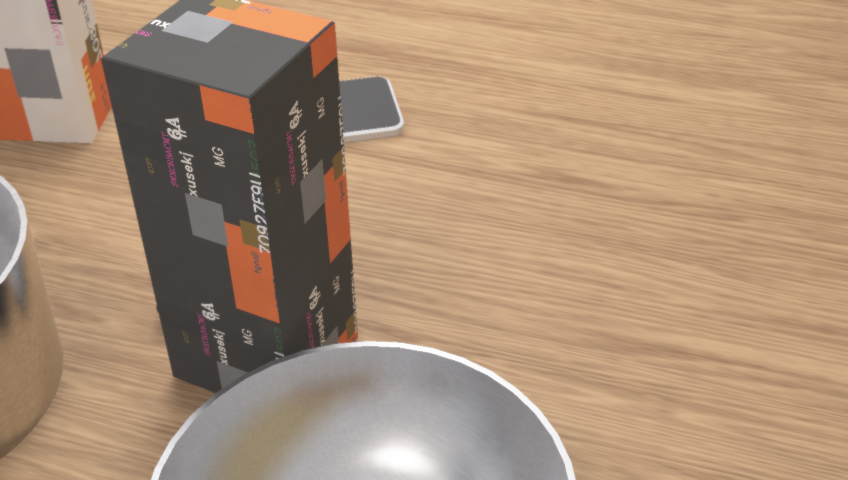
[request] What's the camera depth reading for the point at (256, 174)? In inches, please.
[reply] 19.1
[request] Say the depth of the box at (237, 182). In inches, please.
[reply] 19.5
[request] I'd like the distance from the camera to the point at (811, 141). In inches, please.
[reply] 30.6
[request] The point at (546, 452) is how far from the box at (237, 182)? In inches, please.
[reply] 7.2
[request] distance from camera to the point at (546, 452)? In inches, please.
[reply] 20.1
